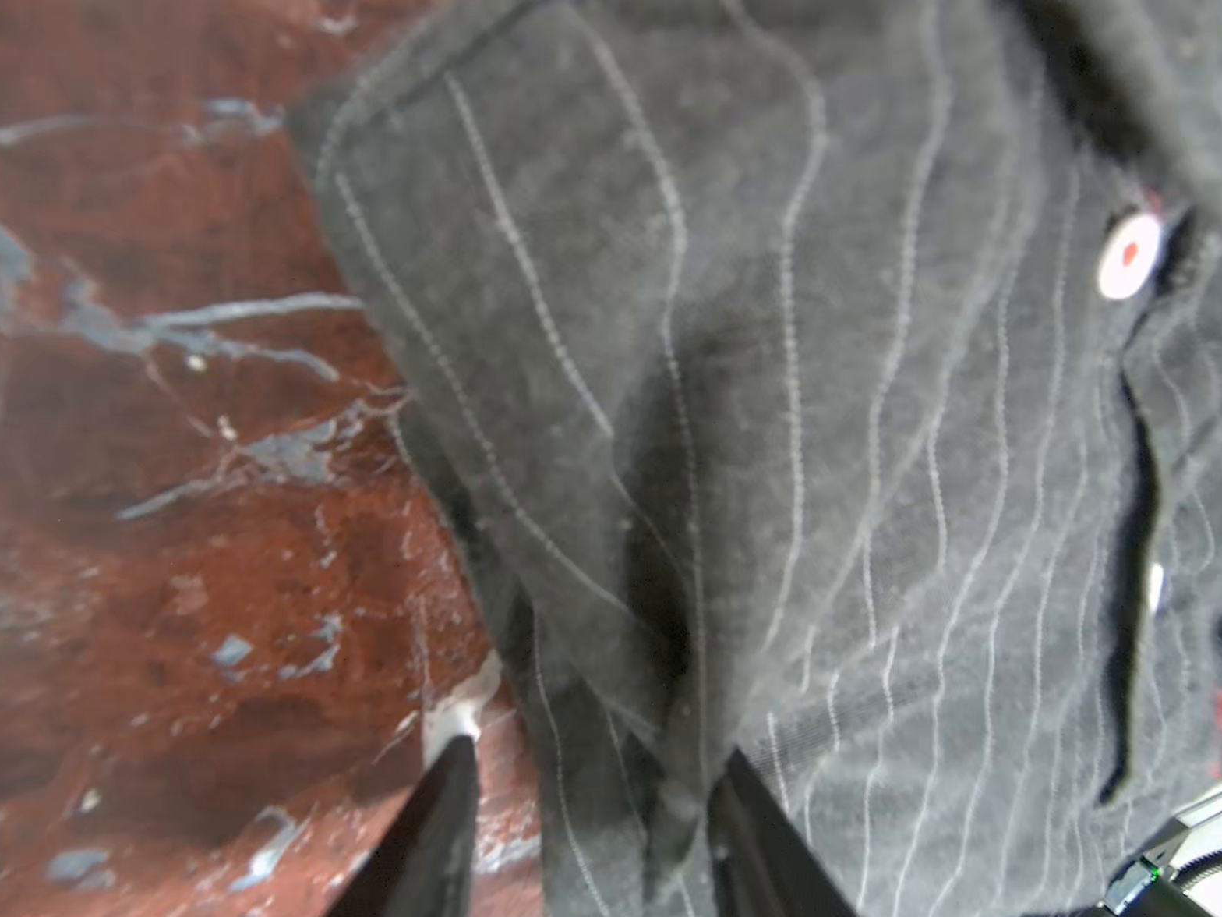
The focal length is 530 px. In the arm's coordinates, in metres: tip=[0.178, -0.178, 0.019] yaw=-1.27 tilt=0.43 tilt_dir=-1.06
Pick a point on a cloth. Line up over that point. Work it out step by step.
Cloth: at (705, 326)
Spot straight below the gripper: (567, 733)
Error right in the image ≈ 0.015 m
Error up in the image ≈ 0.073 m
Image right, in the arm's axes = (cos(yaw), sin(yaw)) = (cos(-1.27), sin(-1.27)) = (0.296, -0.955)
Image up, in the arm's axes = (-sin(yaw), cos(yaw)) = (0.955, 0.296)
Move = error right · image right + error up · image up = 0.015 · (0.296, -0.955) + 0.073 · (0.955, 0.296) = (0.074, 0.007) m
Target = tip + move = (0.178, -0.178) + (0.074, 0.007) = (0.252, -0.171) m
Distance to move = √(0.074² + 0.007²) = 0.074 m
Lined up to begin with (within 0.02 m)? 0.074 ≥ 0.02, so no
